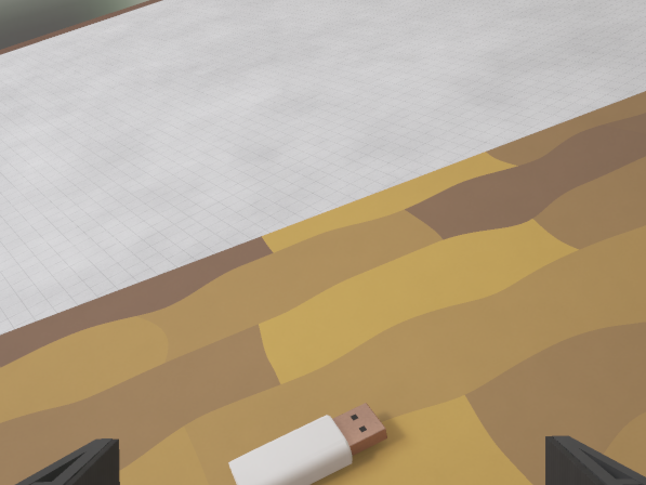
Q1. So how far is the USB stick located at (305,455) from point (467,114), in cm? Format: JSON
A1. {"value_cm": 24.8}

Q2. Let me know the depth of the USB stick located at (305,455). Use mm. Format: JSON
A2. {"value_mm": 190}

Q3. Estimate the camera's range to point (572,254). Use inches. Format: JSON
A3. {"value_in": 10.2}

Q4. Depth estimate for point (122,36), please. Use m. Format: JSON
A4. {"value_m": 0.675}

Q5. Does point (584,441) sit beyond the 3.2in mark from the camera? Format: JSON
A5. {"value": true}

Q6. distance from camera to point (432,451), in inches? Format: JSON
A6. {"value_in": 7.7}

